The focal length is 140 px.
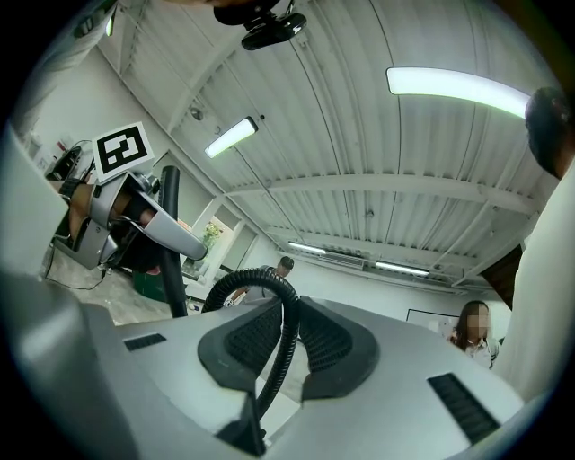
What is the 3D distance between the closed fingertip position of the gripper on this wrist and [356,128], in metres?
1.59

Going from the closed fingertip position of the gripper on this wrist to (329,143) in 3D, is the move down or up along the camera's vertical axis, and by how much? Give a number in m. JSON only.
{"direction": "up", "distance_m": 1.067}

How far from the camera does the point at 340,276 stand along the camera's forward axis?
156.58 inches

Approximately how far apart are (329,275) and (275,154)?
12.217 ft

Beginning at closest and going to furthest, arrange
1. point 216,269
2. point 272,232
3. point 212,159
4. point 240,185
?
point 212,159, point 240,185, point 216,269, point 272,232

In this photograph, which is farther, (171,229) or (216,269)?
(216,269)

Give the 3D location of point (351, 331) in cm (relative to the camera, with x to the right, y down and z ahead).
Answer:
(3.9, 6.4, 7.2)

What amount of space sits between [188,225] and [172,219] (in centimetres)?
351.3

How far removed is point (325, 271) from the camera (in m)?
4.27

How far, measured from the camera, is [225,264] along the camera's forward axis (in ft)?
12.40

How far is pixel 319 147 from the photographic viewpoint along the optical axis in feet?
4.78

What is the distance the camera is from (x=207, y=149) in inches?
65.92

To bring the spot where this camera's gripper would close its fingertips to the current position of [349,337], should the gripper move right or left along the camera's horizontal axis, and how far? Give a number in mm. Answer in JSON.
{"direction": "right", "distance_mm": 45}

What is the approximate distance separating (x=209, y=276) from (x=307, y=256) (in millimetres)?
3022

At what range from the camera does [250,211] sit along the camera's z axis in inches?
146.21

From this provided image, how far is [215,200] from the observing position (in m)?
3.11

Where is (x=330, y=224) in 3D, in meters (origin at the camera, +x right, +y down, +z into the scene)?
(0.832, -0.174, 2.789)

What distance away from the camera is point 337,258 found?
364.4cm

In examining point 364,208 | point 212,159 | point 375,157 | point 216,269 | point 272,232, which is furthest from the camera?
point 272,232

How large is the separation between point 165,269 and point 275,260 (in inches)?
192.17

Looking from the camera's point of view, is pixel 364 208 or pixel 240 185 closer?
pixel 364 208

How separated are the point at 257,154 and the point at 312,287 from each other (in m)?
3.93

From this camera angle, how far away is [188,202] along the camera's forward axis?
2.68m

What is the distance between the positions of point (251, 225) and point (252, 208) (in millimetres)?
583

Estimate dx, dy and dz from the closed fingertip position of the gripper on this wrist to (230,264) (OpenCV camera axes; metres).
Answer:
(-1.829, 0.931, 3.793)

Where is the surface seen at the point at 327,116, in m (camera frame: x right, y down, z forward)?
(0.367, -1.157, 1.088)
